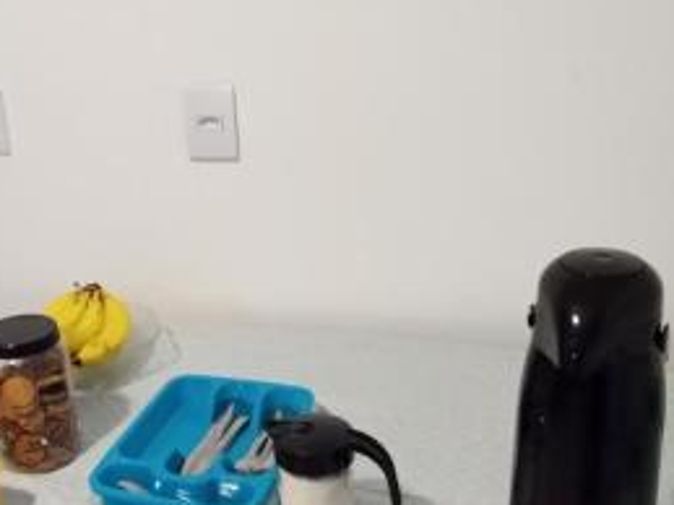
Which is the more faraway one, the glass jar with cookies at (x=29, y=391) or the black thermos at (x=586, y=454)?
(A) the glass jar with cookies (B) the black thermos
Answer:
(A)
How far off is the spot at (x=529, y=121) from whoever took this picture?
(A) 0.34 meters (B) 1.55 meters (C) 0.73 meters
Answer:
(B)
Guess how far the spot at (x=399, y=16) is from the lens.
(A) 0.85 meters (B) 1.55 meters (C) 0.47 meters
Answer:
(B)
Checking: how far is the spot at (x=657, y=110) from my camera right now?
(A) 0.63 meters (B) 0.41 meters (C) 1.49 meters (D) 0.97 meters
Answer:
(C)
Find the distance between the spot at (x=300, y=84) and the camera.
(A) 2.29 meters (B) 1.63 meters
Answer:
(B)
